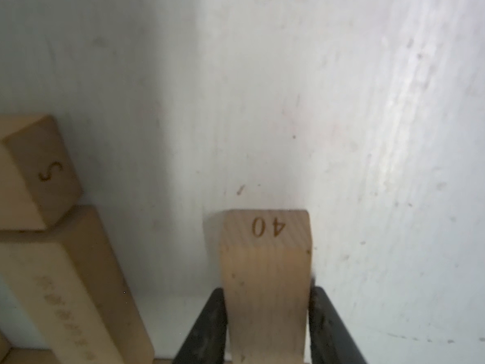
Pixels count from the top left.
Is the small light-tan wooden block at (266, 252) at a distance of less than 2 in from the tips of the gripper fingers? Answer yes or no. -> Yes
